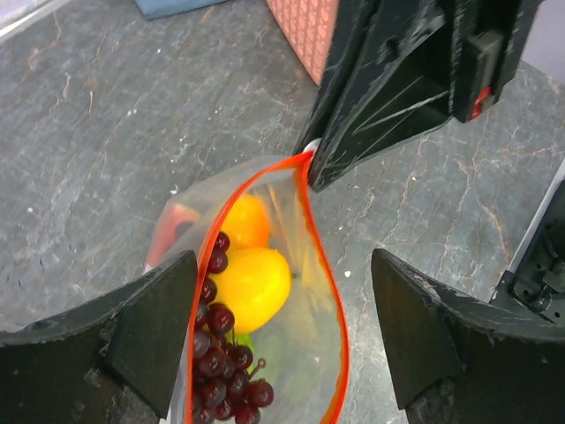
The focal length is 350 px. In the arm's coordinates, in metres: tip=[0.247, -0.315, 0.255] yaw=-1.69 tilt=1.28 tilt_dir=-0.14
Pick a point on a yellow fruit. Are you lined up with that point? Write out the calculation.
Yellow fruit: pixel (252, 287)
Going straight down, the gripper lands at: (271, 301)
Offset right in the image ≈ -0.016 m
Offset up in the image ≈ 0.008 m
Image right, in the arm's axes = (cos(yaw), sin(yaw)) = (cos(-1.69), sin(-1.69)) = (-0.119, -0.993)
Image up, in the arm's axes = (-sin(yaw), cos(yaw)) = (0.993, -0.119)
Move = offset right × image right + offset up × image up = -0.016 × (-0.119, -0.993) + 0.008 × (0.993, -0.119) = (0.010, 0.015) m
Target = tip + move = (0.247, -0.315) + (0.010, 0.015) = (0.257, -0.300) m
Distance to move = √(0.010² + 0.015²) = 0.018 m
Lined up (within 0.02 m)? 0.018 < 0.02, so yes
